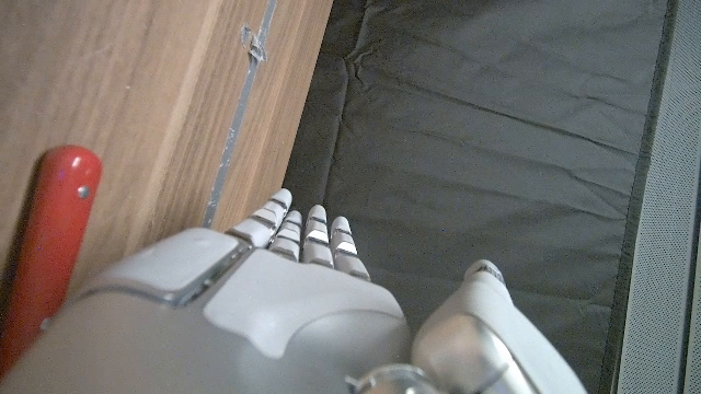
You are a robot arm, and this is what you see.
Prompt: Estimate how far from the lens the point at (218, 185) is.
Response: 9.2 inches

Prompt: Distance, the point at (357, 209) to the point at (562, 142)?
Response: 20.7 inches

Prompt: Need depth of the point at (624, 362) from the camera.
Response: 23.4 inches

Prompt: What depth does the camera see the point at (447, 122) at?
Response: 21.9 inches

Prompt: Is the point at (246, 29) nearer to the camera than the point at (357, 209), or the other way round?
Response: The point at (246, 29)

